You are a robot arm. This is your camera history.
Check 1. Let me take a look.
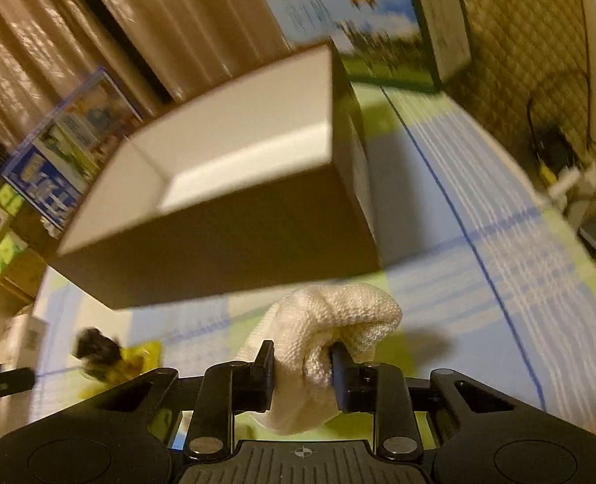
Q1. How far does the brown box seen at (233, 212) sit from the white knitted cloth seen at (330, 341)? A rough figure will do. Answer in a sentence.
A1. A straight line from the white knitted cloth seen at (330, 341) to the brown box seen at (233, 212) would be 12 cm long.

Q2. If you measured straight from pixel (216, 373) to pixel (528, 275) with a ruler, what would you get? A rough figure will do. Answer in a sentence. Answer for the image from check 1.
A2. Pixel (216, 373) and pixel (528, 275) sit about 23 cm from each other.

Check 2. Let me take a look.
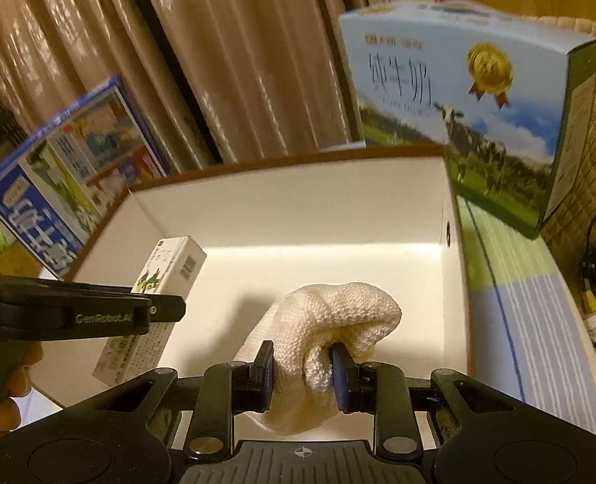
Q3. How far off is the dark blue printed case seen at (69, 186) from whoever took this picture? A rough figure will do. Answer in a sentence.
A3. From the lens, the dark blue printed case seen at (69, 186) is about 40 cm away.

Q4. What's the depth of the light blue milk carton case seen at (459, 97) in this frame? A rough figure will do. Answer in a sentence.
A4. Relative to the camera, the light blue milk carton case seen at (459, 97) sits at a depth of 27 cm.

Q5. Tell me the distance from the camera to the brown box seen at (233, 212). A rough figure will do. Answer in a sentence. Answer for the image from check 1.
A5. The camera is separated from the brown box seen at (233, 212) by 22 cm.

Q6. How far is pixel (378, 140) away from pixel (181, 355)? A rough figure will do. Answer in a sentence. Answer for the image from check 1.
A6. Pixel (181, 355) lies at a distance from pixel (378, 140) of about 32 cm.

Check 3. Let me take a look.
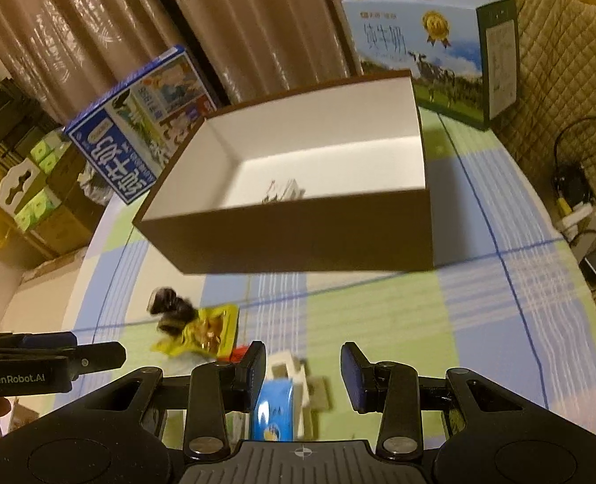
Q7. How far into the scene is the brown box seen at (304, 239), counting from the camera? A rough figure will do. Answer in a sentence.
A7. The z-distance from the camera to the brown box seen at (304, 239) is 33 cm.

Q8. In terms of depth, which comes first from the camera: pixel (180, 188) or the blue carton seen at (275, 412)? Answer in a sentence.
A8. Checking pixel (180, 188) against the blue carton seen at (275, 412), the one with less depth is the blue carton seen at (275, 412).

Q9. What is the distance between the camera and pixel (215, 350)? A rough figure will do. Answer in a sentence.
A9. The z-distance from the camera to pixel (215, 350) is 35 cm.

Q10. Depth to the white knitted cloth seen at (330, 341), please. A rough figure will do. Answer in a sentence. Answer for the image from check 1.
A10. The depth of the white knitted cloth seen at (330, 341) is 12 cm.

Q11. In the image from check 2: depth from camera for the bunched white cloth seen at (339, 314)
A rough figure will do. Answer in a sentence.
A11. Seen from the camera, the bunched white cloth seen at (339, 314) lies at a depth of 12 cm.

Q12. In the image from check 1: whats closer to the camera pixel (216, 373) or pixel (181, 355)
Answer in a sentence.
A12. Pixel (216, 373) and pixel (181, 355) differ in depth, and the closer of them is pixel (216, 373).

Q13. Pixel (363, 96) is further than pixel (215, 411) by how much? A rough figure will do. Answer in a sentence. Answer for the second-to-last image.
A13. Pixel (363, 96) is more remote from the camera than pixel (215, 411) by 33 cm.

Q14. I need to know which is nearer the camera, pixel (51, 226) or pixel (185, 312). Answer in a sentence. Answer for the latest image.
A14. Comparing pixel (51, 226) and pixel (185, 312), the smaller distance from the camera belongs to pixel (185, 312).

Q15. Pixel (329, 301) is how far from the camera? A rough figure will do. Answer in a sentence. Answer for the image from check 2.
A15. Pixel (329, 301) is at a depth of 13 cm.

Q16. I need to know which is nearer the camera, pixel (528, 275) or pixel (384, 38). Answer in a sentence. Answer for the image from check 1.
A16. Between pixel (528, 275) and pixel (384, 38), the lens is nearest to pixel (528, 275).

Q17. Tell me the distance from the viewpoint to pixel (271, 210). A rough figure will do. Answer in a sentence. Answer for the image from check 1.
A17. The camera is separated from pixel (271, 210) by 21 cm.

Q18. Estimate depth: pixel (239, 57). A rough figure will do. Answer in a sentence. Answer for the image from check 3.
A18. Pixel (239, 57) lies at roughly 137 cm from the camera.

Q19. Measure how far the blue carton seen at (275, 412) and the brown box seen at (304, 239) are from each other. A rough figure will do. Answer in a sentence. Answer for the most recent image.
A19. The direct distance between the blue carton seen at (275, 412) and the brown box seen at (304, 239) works out to 17 cm.

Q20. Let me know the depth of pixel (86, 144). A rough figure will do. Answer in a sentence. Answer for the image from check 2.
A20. The z-distance from the camera to pixel (86, 144) is 39 cm.

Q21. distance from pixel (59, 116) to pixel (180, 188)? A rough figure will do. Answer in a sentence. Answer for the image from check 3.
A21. In the real scene, pixel (59, 116) and pixel (180, 188) are separated by 179 cm, point to point.

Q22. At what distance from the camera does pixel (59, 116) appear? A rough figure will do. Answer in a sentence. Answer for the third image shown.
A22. Seen from the camera, pixel (59, 116) lies at a depth of 152 cm.

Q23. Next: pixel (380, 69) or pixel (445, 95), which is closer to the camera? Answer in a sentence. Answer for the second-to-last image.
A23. Depth-wise, of pixel (380, 69) and pixel (445, 95), the nearer is pixel (445, 95).

